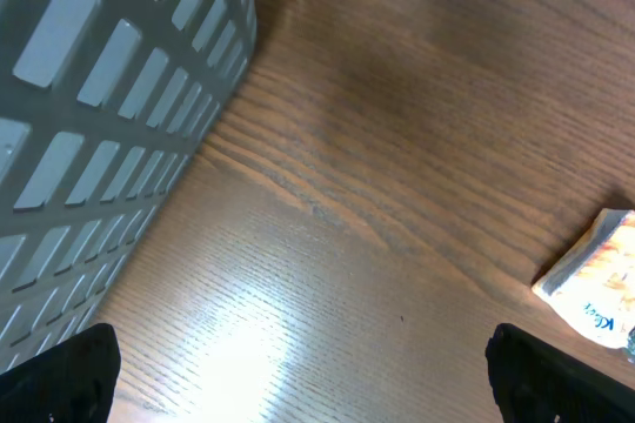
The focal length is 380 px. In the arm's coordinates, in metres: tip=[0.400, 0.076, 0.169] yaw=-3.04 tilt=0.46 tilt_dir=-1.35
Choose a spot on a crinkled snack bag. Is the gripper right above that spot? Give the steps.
Crinkled snack bag: pixel (610, 276)
Going straight down, the gripper lands at: (313, 258)
Offset right in the picture ≈ 0.183 m
Offset up in the picture ≈ -0.005 m
Picture right, in the arm's axes = (cos(yaw), sin(yaw)) = (cos(-3.04), sin(-3.04)) = (-0.995, -0.101)
Picture up, in the arm's axes = (-sin(yaw), cos(yaw)) = (0.101, -0.995)
Move = offset right × picture right + offset up × picture up = 0.183 × (-0.995, -0.101) + (-0.005) × (0.101, -0.995) = (-0.183, -0.014) m
Goal = tip + move = (0.400, 0.076) + (-0.183, -0.014) = (0.217, 0.062) m
Distance to move = √((-0.183)² + (-0.014)²) = 0.184 m
Lined up (within 0.02 m)? 0.184 ≥ 0.02, so no
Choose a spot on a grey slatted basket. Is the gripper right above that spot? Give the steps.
Grey slatted basket: pixel (78, 87)
Going straight down, the gripper lands at: (313, 258)
Offset right in the picture ≈ -0.068 m
Offset up in the picture ≈ 0.071 m
Picture right, in the arm's axes = (cos(yaw), sin(yaw)) = (cos(-3.04), sin(-3.04)) = (-0.995, -0.101)
Picture up, in the arm's axes = (-sin(yaw), cos(yaw)) = (0.101, -0.995)
Move = offset right × picture right + offset up × picture up = -0.068 × (-0.995, -0.101) + 0.071 × (0.101, -0.995) = (0.075, -0.064) m
Goal = tip + move = (0.400, 0.076) + (0.075, -0.064) = (0.475, 0.012) m
Distance to move = √(0.075² + (-0.064)²) = 0.099 m
Lined up (within 0.02 m)? 0.099 ≥ 0.02, so no
